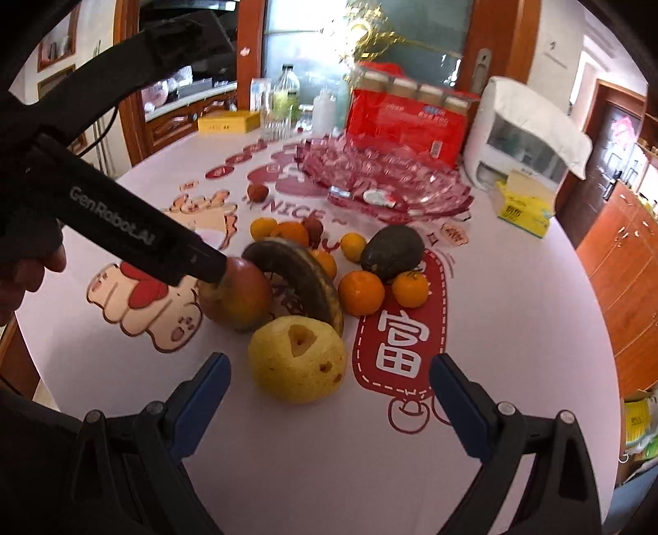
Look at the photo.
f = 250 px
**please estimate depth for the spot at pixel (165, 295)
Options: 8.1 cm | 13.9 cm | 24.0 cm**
24.0 cm

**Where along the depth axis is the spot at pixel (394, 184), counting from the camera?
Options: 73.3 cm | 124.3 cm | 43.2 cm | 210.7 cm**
43.2 cm

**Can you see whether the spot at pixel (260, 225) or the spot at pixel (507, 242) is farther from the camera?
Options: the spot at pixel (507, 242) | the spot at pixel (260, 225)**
the spot at pixel (507, 242)

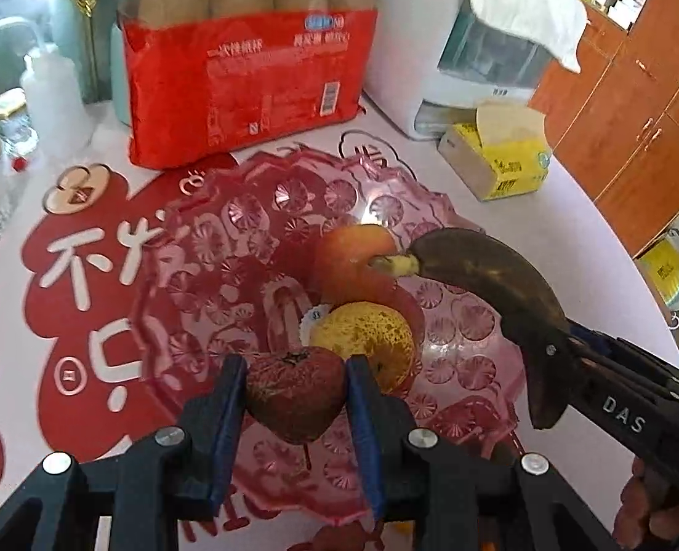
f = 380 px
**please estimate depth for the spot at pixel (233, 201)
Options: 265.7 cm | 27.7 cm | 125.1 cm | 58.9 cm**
27.7 cm

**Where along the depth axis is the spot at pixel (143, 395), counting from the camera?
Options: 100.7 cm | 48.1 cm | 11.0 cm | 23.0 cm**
23.0 cm

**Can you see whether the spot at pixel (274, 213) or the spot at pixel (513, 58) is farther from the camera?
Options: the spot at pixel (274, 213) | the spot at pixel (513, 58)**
the spot at pixel (513, 58)

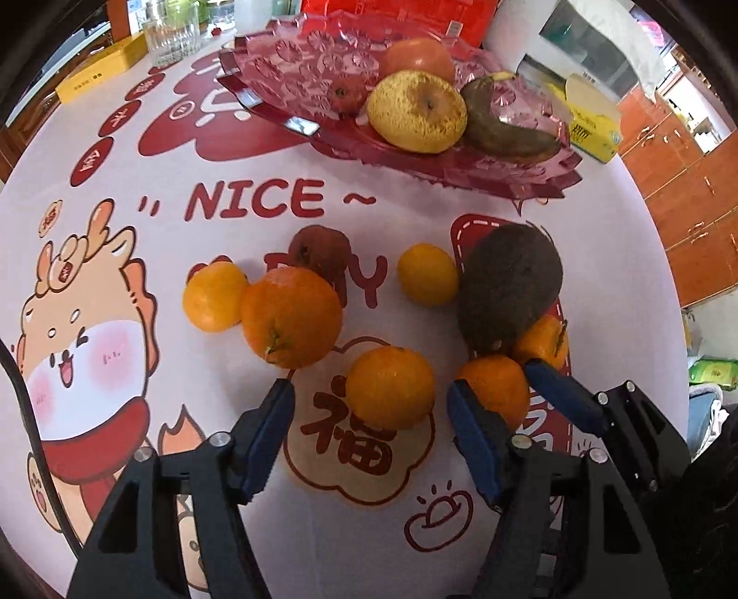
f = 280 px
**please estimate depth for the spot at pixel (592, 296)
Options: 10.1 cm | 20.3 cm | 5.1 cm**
20.3 cm

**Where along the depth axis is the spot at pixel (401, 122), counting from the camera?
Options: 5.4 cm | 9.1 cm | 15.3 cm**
15.3 cm

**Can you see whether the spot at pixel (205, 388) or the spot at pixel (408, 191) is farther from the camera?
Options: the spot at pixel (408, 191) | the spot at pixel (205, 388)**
the spot at pixel (408, 191)

